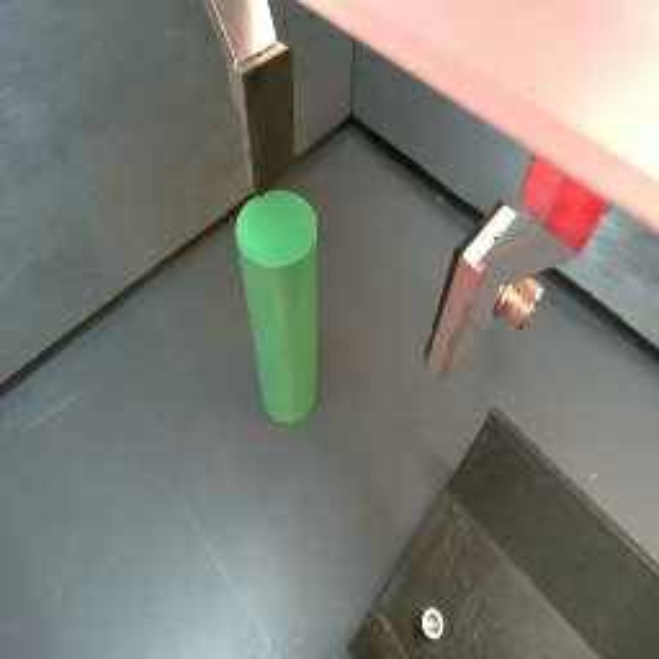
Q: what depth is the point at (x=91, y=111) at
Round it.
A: 0.25 metres.
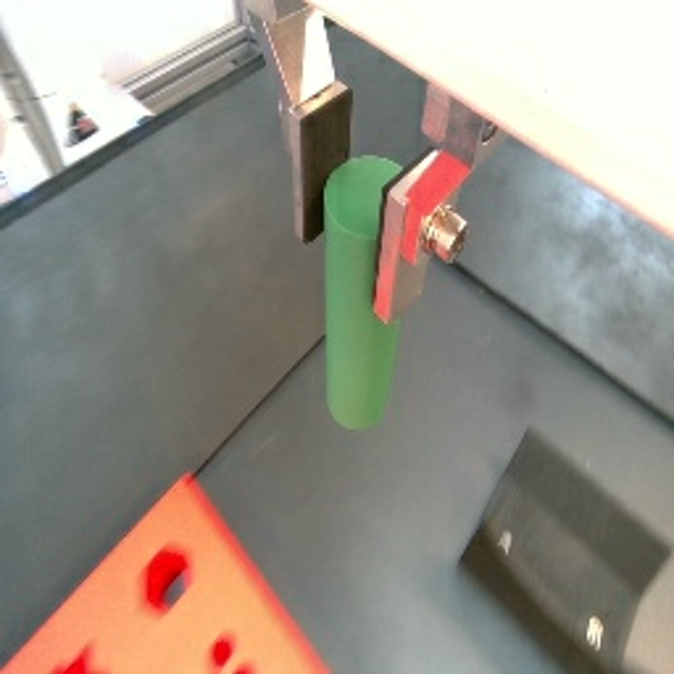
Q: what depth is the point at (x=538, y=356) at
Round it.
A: 0.44 metres.
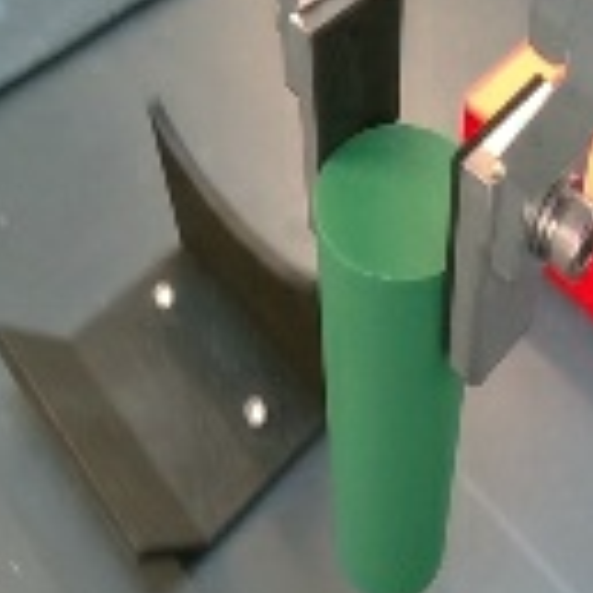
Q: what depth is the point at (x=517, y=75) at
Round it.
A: 0.38 metres.
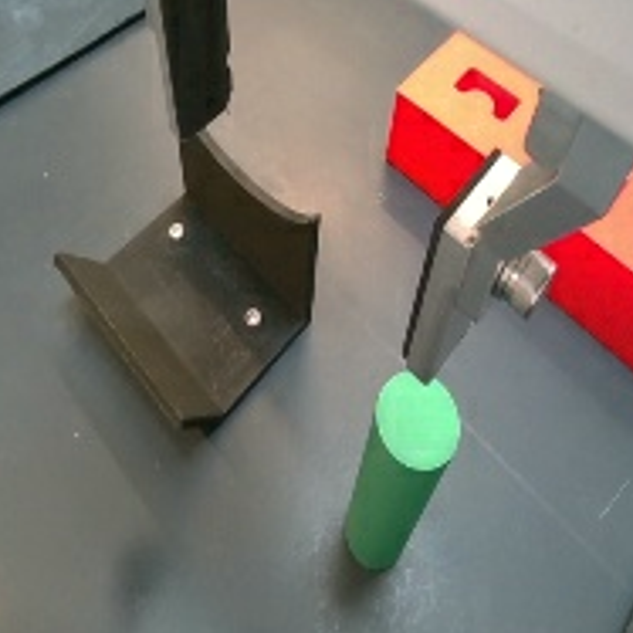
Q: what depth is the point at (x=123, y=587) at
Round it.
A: 0.27 metres.
